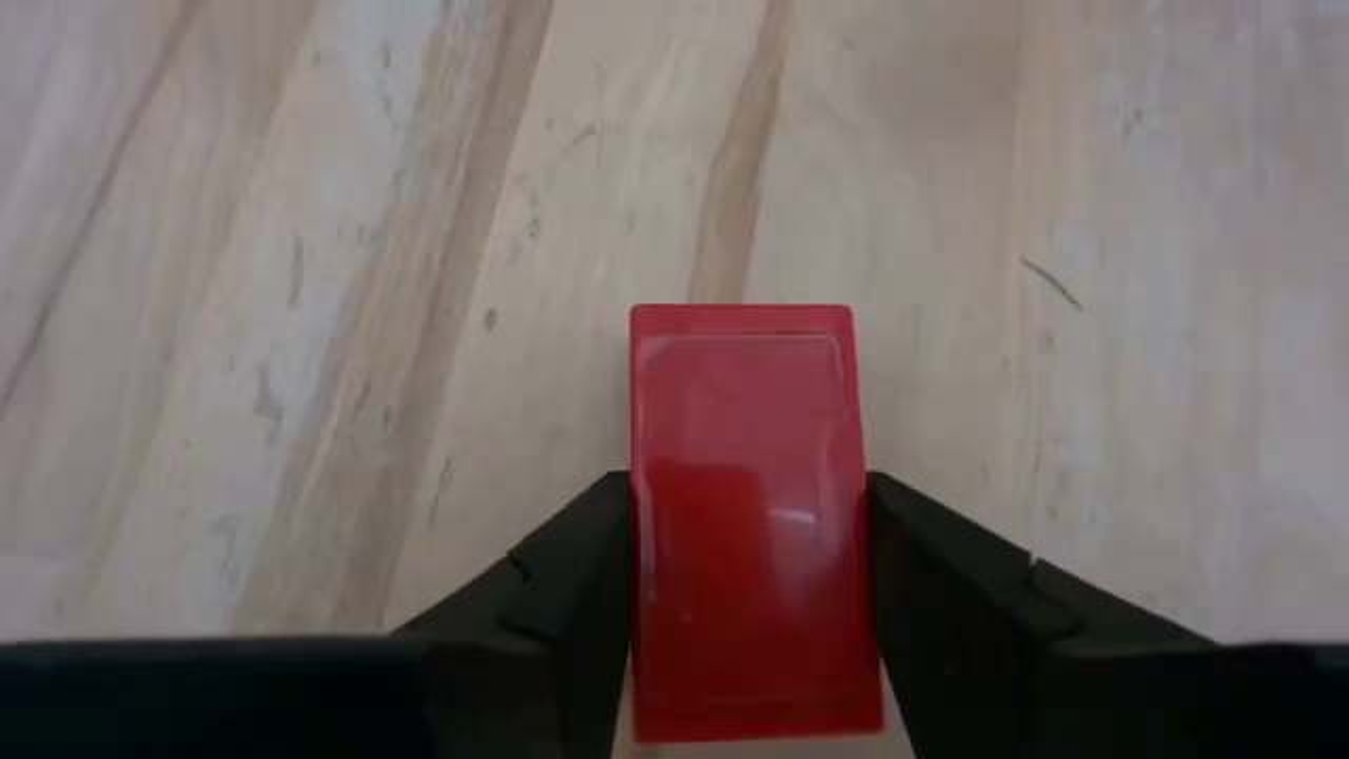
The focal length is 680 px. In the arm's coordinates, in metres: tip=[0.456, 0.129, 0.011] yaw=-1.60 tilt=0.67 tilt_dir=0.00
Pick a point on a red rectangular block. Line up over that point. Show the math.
Red rectangular block: at (751, 507)
Going straight down, the gripper lands at: (743, 498)
Error right in the picture ≈ -0.001 m
Error up in the picture ≈ -0.003 m
Picture right, in the arm's axes = (cos(yaw), sin(yaw)) = (cos(-1.60), sin(-1.60)) = (-0.029, -1.000)
Picture up, in the arm's axes = (-sin(yaw), cos(yaw)) = (1.000, -0.029)
Move = error right × picture right + error up × picture up = -0.001 × (-0.029, -1.000) + (-0.003) × (1.000, -0.029) = (-0.003, 0.001) m
Goal = tip + move = (0.456, 0.129) + (-0.003, 0.001) = (0.453, 0.130) m
Length of the move = √((-0.003)² + 0.001²) = 0.003 m
Already lined up (within 0.02 m)? 0.003 < 0.02, so yes
